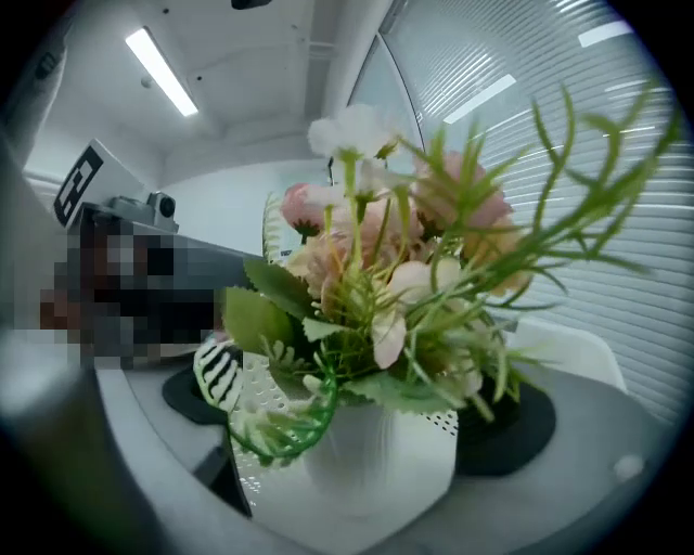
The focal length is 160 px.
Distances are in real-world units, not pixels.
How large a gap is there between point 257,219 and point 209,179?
44.75 inches

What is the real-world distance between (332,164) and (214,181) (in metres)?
1.957

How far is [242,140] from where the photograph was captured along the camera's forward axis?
1993 mm

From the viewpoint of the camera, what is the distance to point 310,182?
7.761ft

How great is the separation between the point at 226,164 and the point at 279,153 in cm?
89.8

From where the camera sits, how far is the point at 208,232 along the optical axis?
82.62 inches

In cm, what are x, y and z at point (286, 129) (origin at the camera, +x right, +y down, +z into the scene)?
(-97.1, -240.2, 212.7)

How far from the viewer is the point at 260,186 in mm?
2200

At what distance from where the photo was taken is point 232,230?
219.0 centimetres

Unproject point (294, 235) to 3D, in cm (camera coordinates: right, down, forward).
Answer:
(-77.5, -57.1, 241.4)

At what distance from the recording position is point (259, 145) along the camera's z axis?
2.084 m

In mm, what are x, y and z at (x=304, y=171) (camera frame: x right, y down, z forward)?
(-647, -1608, 2317)

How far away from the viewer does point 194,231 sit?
203.4cm

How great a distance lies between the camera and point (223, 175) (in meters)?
2.028

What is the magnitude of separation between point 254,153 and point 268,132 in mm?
444

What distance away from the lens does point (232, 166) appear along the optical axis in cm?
203.9
